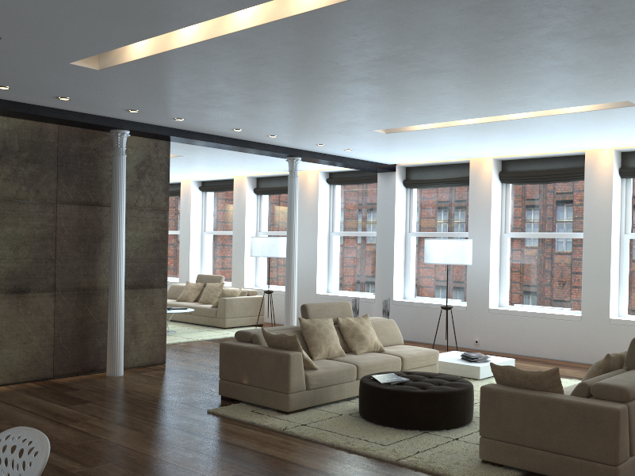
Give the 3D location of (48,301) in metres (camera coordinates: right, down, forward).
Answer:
(-3.03, 0.72, 7.95)

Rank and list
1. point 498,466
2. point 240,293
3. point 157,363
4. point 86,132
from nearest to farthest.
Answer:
point 498,466, point 86,132, point 157,363, point 240,293

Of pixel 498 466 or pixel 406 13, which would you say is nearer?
pixel 406 13

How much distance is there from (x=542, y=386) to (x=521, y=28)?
245cm

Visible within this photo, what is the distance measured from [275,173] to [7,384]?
7.54m

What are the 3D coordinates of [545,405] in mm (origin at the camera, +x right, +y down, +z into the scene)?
(1563, 1155, 4797)

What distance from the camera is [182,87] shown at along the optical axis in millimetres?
6400

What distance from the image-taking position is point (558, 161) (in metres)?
10.5

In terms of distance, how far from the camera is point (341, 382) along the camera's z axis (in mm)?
7003

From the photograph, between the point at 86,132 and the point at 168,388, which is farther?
the point at 86,132

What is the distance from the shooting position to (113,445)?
17.9 feet

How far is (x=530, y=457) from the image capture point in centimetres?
485

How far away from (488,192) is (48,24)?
772 centimetres

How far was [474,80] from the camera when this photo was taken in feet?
19.2

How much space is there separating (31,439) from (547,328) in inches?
344

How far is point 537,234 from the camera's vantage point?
10.7 meters

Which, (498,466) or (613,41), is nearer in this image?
(613,41)

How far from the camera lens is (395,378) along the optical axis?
253 inches

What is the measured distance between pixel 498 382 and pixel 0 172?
557 cm

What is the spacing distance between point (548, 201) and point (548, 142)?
1.76 m

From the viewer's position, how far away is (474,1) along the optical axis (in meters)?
4.01

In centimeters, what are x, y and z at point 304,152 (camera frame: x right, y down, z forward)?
(-19, -127, 1042)

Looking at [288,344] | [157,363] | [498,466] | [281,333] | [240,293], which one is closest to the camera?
[498,466]
